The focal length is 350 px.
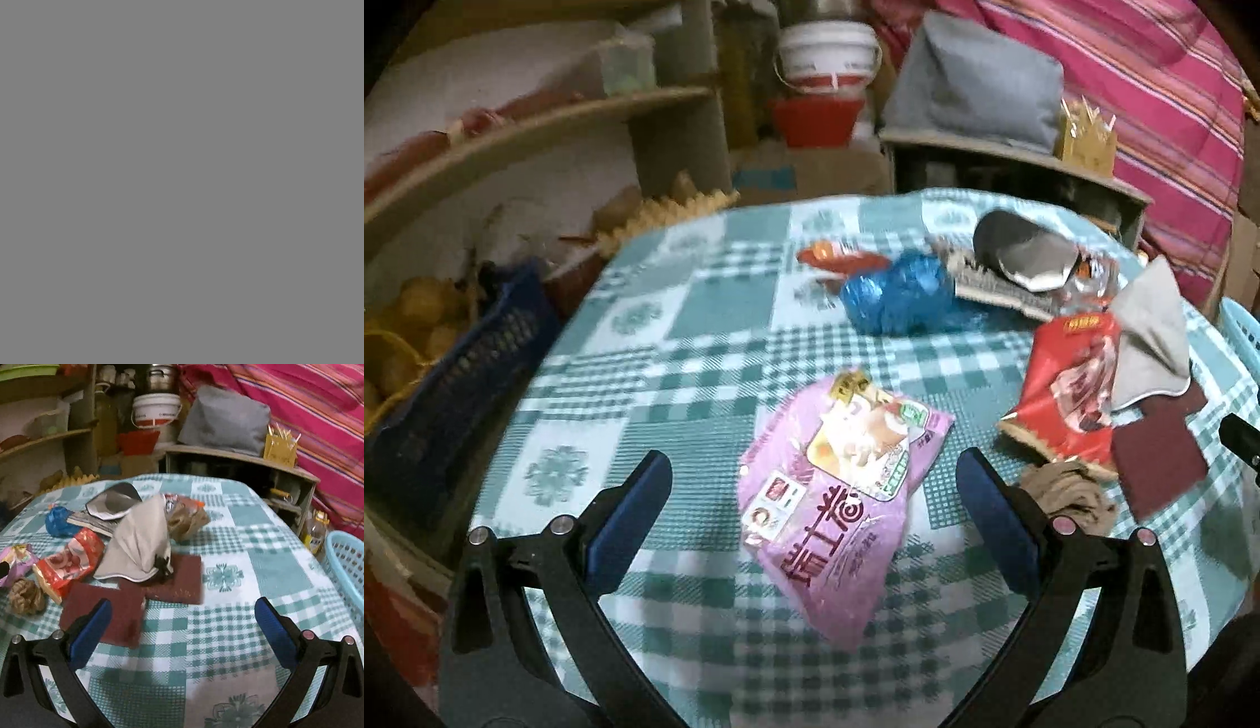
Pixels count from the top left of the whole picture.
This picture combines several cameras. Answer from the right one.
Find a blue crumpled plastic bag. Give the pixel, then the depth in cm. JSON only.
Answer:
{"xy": [903, 297], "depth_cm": 19.4}

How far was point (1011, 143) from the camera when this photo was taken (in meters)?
0.65

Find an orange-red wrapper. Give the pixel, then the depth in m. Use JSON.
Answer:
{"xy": [840, 259], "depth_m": 0.230}

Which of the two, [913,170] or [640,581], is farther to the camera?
[913,170]

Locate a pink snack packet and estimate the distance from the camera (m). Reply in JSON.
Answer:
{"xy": [840, 493], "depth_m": 0.123}

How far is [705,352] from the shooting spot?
22.4 centimetres

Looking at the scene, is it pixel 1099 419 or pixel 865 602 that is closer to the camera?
pixel 865 602

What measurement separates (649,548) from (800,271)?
24.5 cm

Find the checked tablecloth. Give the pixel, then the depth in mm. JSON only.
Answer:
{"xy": [679, 358], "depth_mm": 221}

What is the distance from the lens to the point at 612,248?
0.55 meters

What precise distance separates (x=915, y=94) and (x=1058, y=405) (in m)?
0.98

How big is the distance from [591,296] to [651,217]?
42.8cm

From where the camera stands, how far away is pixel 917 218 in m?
0.38

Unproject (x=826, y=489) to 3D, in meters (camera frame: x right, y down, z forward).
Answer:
(0.006, 0.049, 0.123)

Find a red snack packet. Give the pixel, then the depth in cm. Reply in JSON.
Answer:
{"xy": [1071, 392], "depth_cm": 13.1}

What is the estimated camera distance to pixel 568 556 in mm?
53

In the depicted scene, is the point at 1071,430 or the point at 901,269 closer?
the point at 1071,430

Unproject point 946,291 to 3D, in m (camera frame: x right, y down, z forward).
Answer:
(0.081, -0.040, 0.194)

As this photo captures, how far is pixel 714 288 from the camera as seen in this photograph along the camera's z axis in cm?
28.8

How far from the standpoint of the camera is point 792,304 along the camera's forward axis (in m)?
0.26

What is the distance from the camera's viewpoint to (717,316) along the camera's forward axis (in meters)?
0.26

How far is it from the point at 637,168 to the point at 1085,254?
93.6cm
